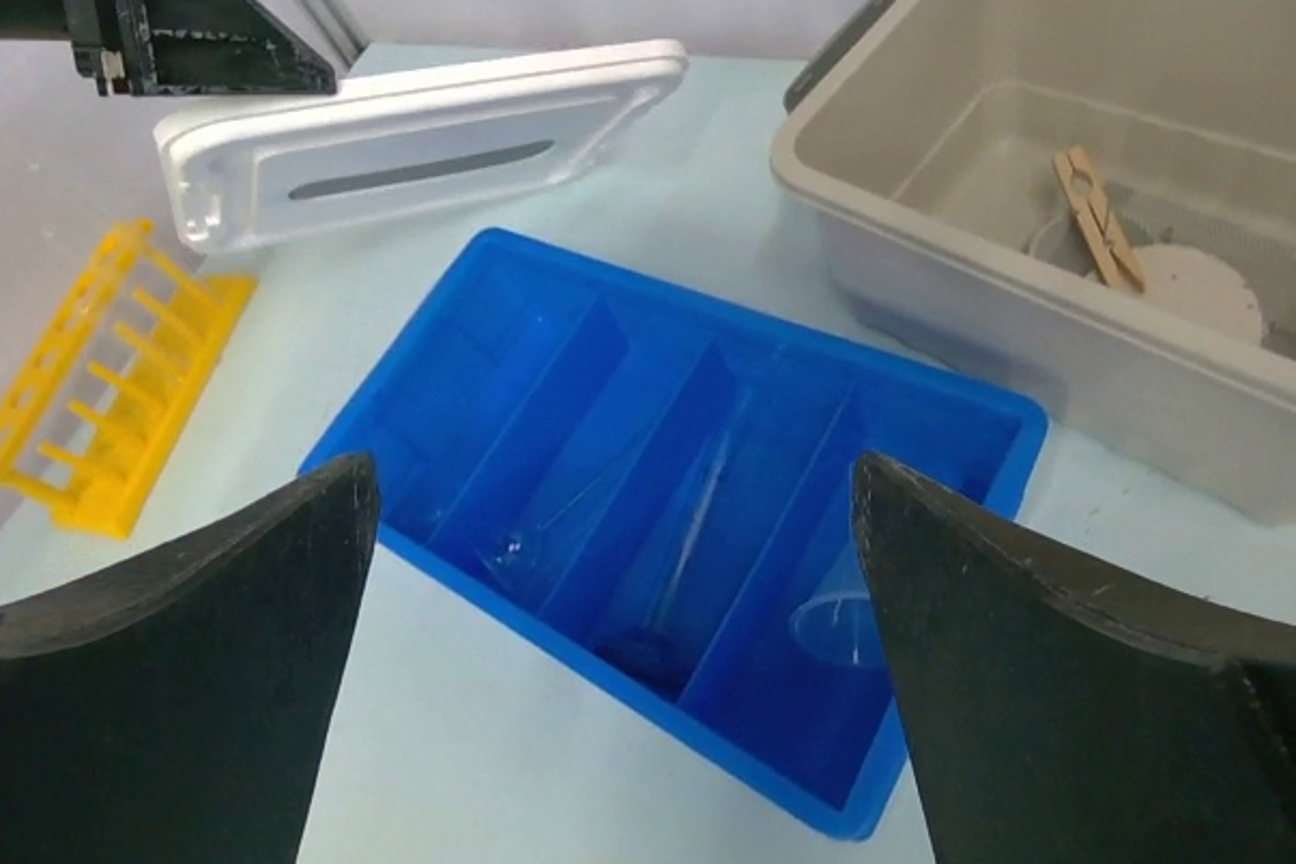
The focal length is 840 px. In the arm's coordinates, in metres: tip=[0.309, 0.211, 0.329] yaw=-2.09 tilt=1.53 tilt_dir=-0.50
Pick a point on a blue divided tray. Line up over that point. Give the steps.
Blue divided tray: at (572, 415)
Spot straight below the gripper: (839, 785)
Error right in the image ~ -0.127 m
Error up in the image ~ 0.214 m
Image right, in the arm's axes = (cos(yaw), sin(yaw)) = (cos(-2.09), sin(-2.09)) = (-0.496, -0.868)
Image up, in the arm's axes = (-sin(yaw), cos(yaw)) = (0.868, -0.496)
Move = error right * image right + error up * image up = -0.127 * (-0.496, -0.868) + 0.214 * (0.868, -0.496) = (0.249, 0.004) m
Goal = tip + move = (0.309, 0.211) + (0.249, 0.004) = (0.558, 0.215) m
Distance to move = sqrt(0.249**2 + 0.004**2) = 0.249 m
Lined up before the move (within 0.02 m)? 0.249 >= 0.02, so no
